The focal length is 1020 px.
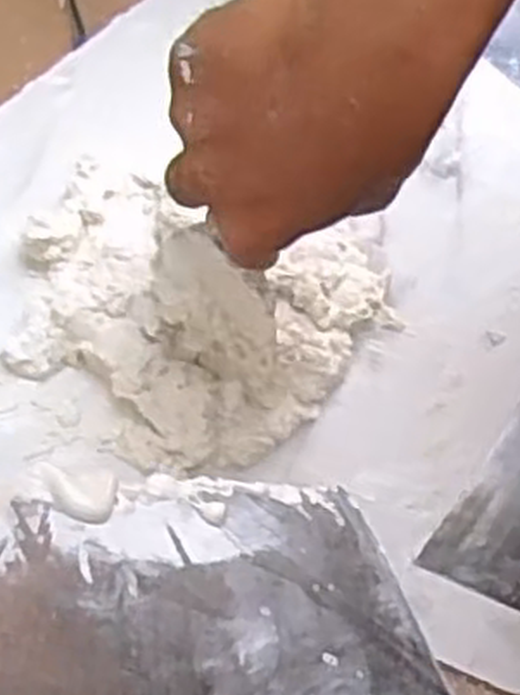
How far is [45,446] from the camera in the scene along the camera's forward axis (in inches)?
23.30

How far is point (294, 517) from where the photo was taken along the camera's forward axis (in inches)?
6.65

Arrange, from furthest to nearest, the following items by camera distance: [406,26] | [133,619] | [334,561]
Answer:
[406,26], [334,561], [133,619]

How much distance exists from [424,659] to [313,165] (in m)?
0.205

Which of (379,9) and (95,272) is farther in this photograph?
(95,272)

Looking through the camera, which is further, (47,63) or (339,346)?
(47,63)

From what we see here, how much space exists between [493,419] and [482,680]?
14.6 centimetres

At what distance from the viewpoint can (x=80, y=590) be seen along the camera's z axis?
0.130m

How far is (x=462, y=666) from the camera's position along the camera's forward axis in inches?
21.53

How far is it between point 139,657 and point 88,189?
1.792ft

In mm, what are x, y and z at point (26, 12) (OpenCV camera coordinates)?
(-164, -235, 721)

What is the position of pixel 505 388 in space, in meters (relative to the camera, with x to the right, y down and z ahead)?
(0.145, 0.024, 0.599)

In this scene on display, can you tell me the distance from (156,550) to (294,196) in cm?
21.5

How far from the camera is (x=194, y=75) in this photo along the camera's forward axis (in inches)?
13.48

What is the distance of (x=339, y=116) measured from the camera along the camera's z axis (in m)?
0.321

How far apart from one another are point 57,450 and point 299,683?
0.465m

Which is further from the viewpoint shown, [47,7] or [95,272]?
[47,7]

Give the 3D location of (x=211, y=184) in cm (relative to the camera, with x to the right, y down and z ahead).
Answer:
(-1.7, -5.7, 35.4)

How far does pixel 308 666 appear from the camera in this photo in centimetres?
14.3

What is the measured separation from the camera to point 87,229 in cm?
62.7

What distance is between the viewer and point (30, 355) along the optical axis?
1.982 ft

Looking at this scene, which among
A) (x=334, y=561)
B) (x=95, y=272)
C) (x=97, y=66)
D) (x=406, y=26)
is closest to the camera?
(x=334, y=561)

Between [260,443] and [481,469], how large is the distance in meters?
0.128
